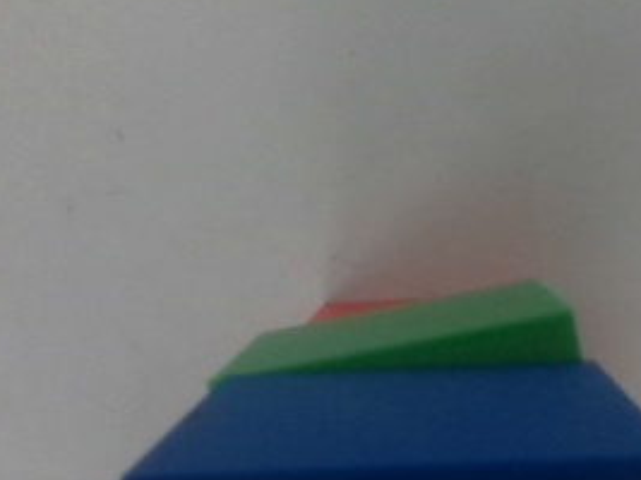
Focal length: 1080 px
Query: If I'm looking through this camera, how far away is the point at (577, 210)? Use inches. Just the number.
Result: 8.8
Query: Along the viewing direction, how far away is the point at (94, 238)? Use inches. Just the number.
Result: 9.3
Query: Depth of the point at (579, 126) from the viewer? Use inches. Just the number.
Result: 8.8
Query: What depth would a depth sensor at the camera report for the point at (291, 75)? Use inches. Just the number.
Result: 9.1
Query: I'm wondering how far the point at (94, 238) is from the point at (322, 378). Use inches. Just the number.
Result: 3.9
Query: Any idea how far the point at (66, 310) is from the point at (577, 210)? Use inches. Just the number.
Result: 4.4
